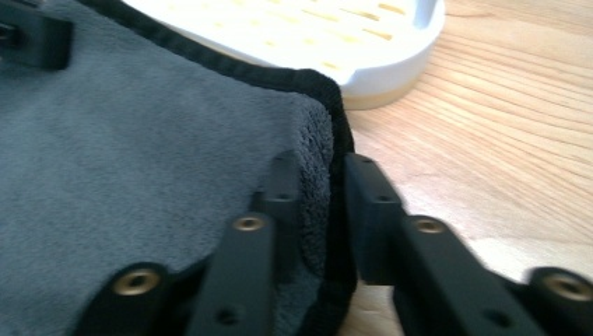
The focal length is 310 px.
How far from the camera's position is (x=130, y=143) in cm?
11.2

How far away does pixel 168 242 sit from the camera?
92 mm

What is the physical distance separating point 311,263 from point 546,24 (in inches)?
6.27

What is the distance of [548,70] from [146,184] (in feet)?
0.557

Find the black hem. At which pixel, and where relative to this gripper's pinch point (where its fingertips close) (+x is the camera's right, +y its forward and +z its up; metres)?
[336,210], offset (0.004, -0.018, -0.007)

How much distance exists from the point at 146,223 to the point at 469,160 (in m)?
0.117

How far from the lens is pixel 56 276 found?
0.088 meters

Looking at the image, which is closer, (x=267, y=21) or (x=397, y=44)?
(x=397, y=44)

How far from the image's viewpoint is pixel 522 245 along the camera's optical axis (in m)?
0.101

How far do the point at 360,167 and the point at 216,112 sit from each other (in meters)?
0.059

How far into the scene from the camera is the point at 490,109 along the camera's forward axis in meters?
0.125

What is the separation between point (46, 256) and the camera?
3.57 inches

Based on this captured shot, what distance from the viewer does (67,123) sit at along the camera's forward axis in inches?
4.69

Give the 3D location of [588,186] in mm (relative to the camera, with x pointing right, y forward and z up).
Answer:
(104, 107, -7)

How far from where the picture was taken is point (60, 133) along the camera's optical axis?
11.6 cm

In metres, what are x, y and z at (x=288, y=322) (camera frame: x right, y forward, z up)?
(-0.002, 0.080, -0.041)

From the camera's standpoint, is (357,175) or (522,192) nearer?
(357,175)
